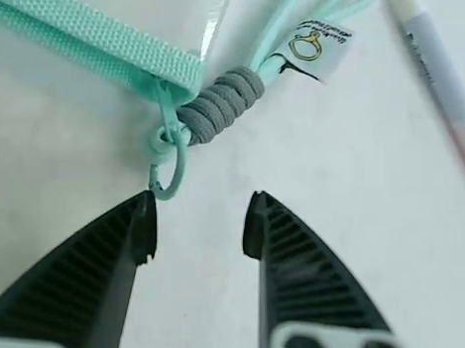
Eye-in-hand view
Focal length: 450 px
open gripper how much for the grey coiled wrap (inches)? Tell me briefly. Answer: In reality, the grey coiled wrap is 0.6 inches wide.
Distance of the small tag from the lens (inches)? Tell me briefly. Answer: The scene depth at the small tag is 7.4 inches.
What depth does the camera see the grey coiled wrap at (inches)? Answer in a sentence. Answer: The distance between the camera and the grey coiled wrap comes out to 6.5 inches.
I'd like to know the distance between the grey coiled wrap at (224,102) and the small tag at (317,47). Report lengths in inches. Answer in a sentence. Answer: Taking depth into account, the grey coiled wrap and the small tag are 2.0 inches apart.
